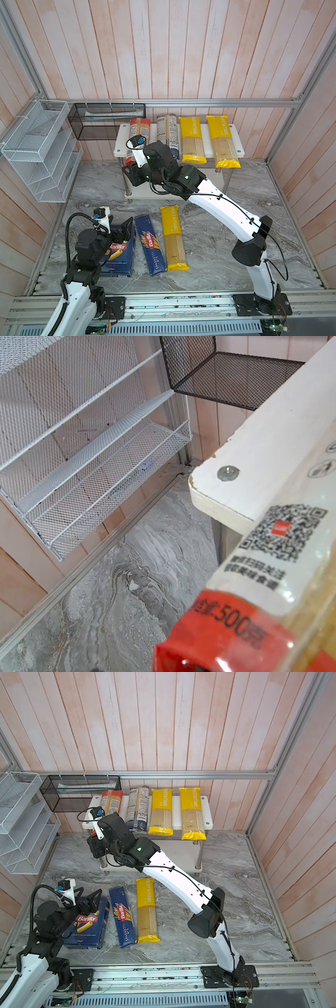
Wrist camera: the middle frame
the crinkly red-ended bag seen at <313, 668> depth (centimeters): 7.6
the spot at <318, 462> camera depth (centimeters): 12.8
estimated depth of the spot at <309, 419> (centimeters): 18.2
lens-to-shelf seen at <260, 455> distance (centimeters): 17.1
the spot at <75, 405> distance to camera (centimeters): 50.1
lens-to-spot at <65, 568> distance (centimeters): 61.6
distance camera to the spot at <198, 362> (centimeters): 46.3
